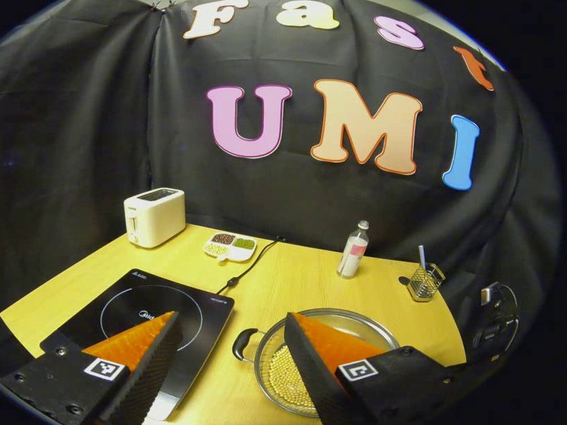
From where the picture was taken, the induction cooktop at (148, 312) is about 294 millimeters away.
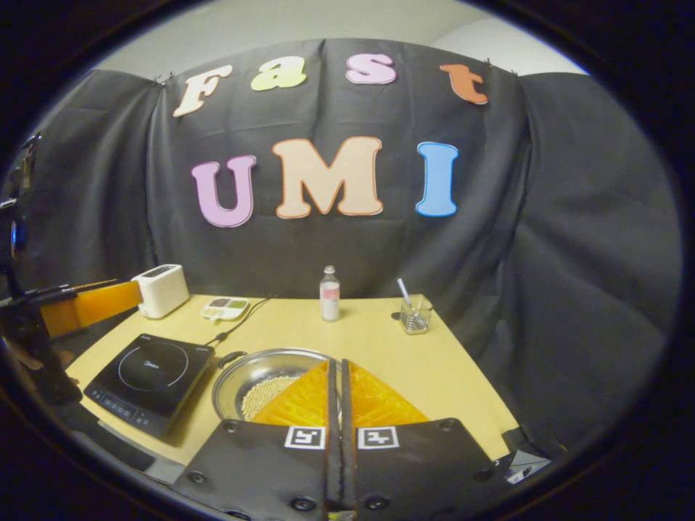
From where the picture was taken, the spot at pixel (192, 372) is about 360 millimeters away.
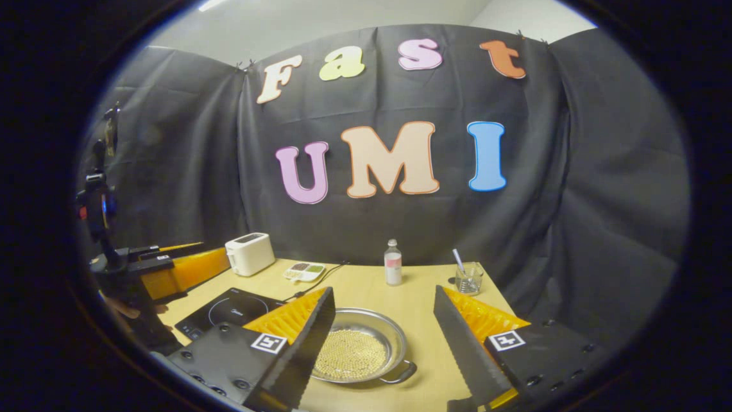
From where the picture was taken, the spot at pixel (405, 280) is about 721 millimeters away.
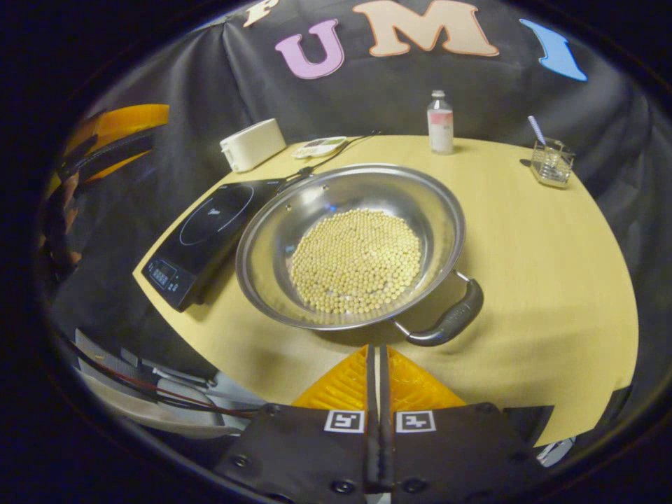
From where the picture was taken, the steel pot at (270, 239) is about 322 millimeters away.
